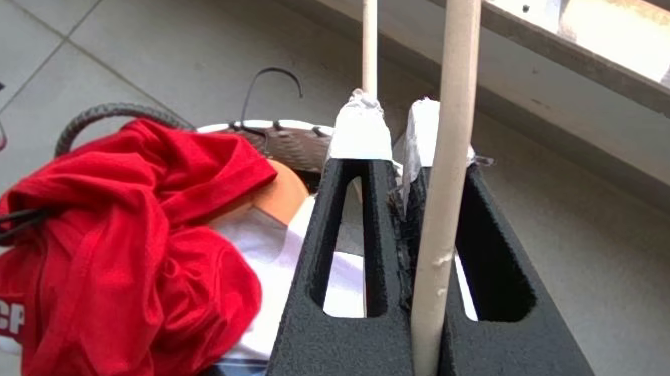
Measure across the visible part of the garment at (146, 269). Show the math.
Actual size: about 19.6 cm
Opposite edges: (38, 171), (232, 346)
Apparent size = sqrt((232 - 38)^2 + (346 - 171)^2) = 261 px
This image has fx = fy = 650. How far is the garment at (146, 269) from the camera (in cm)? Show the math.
Depth = focal length * actual size / apparent size = 650 * 19.6 / 261 = 48.8 cm
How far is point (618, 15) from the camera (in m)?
0.619
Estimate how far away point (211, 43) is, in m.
1.065
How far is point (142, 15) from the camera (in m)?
1.123
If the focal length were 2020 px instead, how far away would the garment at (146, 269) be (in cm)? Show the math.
Depth = focal length * actual size / apparent size = 2020 * 19.6 / 261 = 151.7 cm
